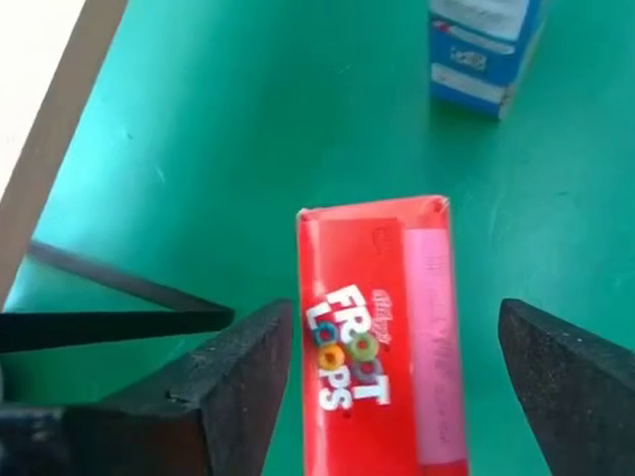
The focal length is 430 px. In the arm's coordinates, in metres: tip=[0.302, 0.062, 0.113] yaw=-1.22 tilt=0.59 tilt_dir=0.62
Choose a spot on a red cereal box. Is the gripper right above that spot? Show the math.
Red cereal box: at (382, 398)
Spot straight below the gripper: (397, 316)
Offset right in the image ≈ -0.003 m
Offset up in the image ≈ -0.019 m
Image right, in the arm's axes = (cos(yaw), sin(yaw)) = (cos(-1.22), sin(-1.22)) = (0.344, -0.939)
Image up, in the arm's axes = (-sin(yaw), cos(yaw)) = (0.939, 0.344)
Move = offset right × image right + offset up × image up = -0.003 × (0.344, -0.939) + (-0.019) × (0.939, 0.344) = (-0.019, -0.004) m
Target = tip + move = (0.302, 0.062) + (-0.019, -0.004) = (0.283, 0.058) m
Distance to move = √((-0.019)² + (-0.004)²) = 0.019 m
Lined up (within 0.02 m)? 0.019 < 0.02, so yes
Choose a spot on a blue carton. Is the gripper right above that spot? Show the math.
Blue carton: at (482, 31)
Spot straight below the gripper: (397, 316)
Offset right in the image ≈ 0.030 m
Offset up in the image ≈ 0.106 m
Image right, in the arm's axes = (cos(yaw), sin(yaw)) = (cos(-1.22), sin(-1.22)) = (0.344, -0.939)
Image up, in the arm's axes = (-sin(yaw), cos(yaw)) = (0.939, 0.344)
Move = offset right × image right + offset up × image up = 0.030 × (0.344, -0.939) + 0.106 × (0.939, 0.344) = (0.110, 0.008) m
Target = tip + move = (0.302, 0.062) + (0.110, 0.008) = (0.412, 0.070) m
Distance to move = √(0.110² + 0.008²) = 0.110 m
Lined up (within 0.02 m)? 0.110 ≥ 0.02, so no
